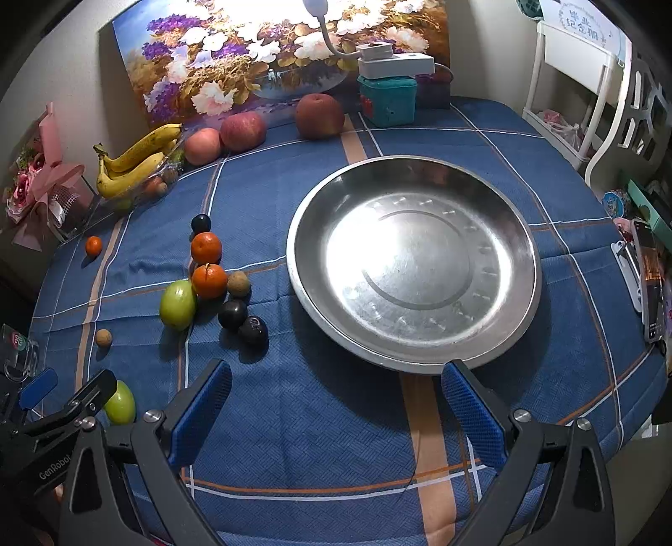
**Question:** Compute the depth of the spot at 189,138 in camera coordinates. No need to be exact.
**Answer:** 34 cm

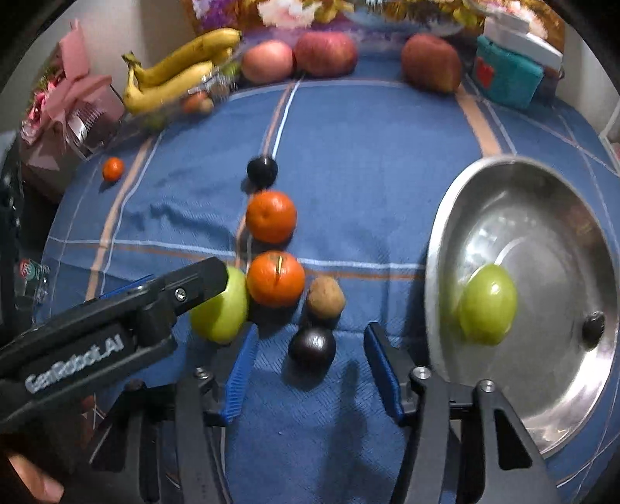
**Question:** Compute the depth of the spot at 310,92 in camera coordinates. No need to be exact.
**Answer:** 22 cm

